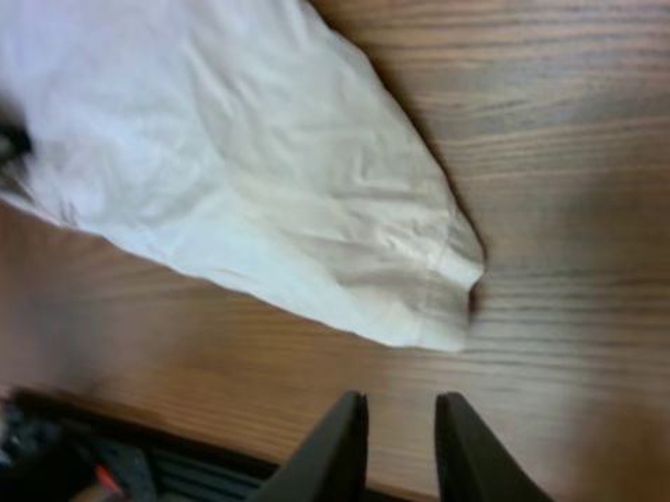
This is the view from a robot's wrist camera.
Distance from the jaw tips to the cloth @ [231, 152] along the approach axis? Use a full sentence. The gripper's remaining advance to be level with the cloth @ [231, 152] is 216 mm.
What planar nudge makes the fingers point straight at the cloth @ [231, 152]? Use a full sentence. The horizontal and vertical correction to target the cloth @ [231, 152] is 109 mm left and 7 mm up.
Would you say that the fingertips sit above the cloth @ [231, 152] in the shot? No.
